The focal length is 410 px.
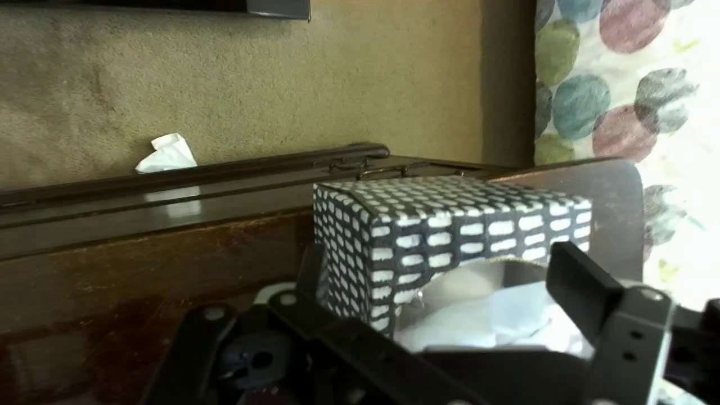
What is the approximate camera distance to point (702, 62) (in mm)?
813

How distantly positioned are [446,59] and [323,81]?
34.3 cm

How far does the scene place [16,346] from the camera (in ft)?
0.828

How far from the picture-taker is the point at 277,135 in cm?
103.1

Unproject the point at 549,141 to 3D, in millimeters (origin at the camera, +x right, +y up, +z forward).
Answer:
(443, 152, 981)

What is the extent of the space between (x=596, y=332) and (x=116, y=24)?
1078mm

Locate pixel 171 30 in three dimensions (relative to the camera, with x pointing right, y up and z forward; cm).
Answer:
(-43.2, 39.5, 93.2)

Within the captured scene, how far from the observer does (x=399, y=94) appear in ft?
3.578

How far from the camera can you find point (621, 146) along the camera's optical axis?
2.929 ft

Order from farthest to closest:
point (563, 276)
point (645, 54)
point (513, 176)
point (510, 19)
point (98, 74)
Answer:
point (510, 19)
point (98, 74)
point (645, 54)
point (513, 176)
point (563, 276)

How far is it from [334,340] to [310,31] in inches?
40.63

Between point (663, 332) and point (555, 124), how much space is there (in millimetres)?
973

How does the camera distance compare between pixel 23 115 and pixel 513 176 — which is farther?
pixel 23 115

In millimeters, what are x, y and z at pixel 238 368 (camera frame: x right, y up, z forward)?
(-33, -44, 110)

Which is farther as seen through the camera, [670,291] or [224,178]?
[670,291]

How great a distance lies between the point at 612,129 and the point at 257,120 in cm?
80.7

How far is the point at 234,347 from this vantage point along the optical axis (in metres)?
0.104

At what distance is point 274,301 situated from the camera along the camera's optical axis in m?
0.113

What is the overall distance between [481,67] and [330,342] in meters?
1.173

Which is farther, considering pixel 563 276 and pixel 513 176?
pixel 513 176

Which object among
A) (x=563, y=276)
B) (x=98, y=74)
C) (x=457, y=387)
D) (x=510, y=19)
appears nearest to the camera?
(x=457, y=387)

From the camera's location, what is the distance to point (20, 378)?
0.257 meters

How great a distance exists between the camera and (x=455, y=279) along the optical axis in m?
0.181
